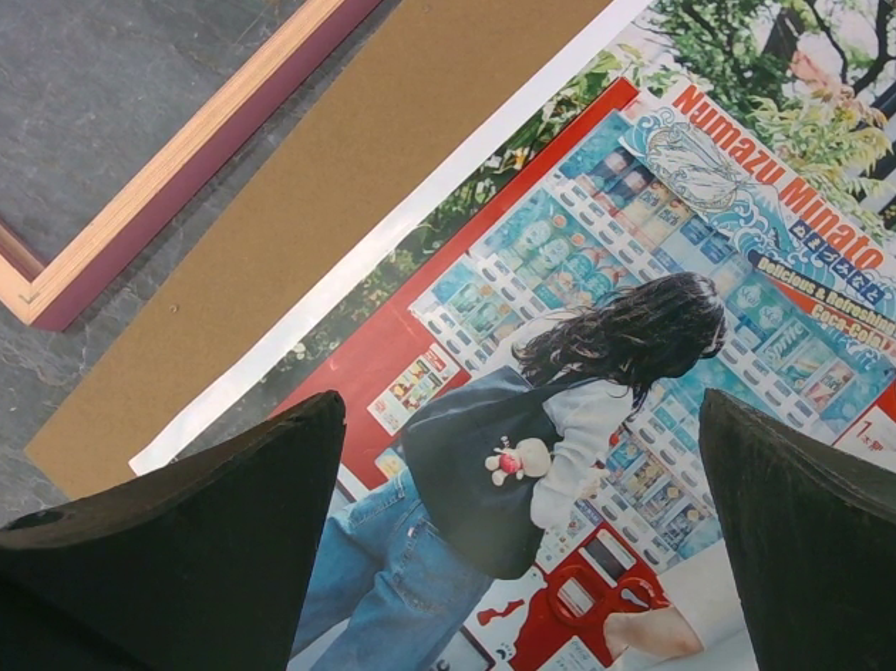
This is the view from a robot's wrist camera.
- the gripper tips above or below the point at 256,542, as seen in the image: above
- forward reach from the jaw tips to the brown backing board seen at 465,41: 216mm
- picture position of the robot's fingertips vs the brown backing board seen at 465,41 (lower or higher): lower
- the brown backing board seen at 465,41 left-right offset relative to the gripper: left by 27mm
